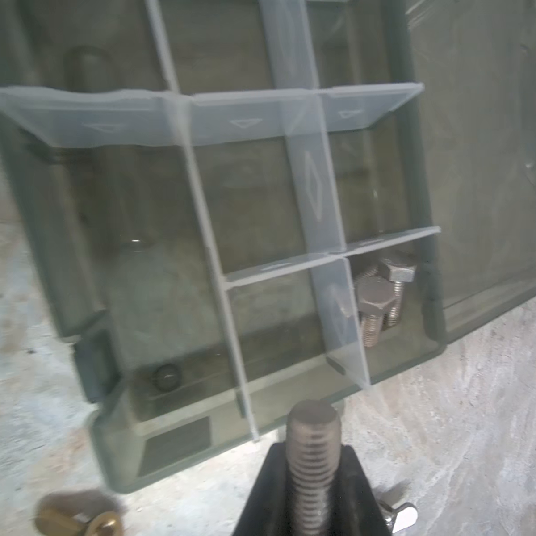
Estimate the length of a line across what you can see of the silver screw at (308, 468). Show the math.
True span ≈ 1.1 cm
Edge pixels: (288, 468), (337, 468)
Span in pixels = 337 − 288 = 49 px
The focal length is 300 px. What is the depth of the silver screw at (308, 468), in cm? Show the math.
Distance from the camera = focal length × true span ÷ span in pixels = 300 × 1.1 ÷ 49 = 6.7 cm
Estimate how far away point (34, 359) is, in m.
0.15
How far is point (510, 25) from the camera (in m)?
0.25
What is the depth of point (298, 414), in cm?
6.9
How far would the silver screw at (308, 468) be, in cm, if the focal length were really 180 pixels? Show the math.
Distance from the camera = focal length × true span ÷ span in pixels = 180 × 1.1 ÷ 49 = 4.0 cm
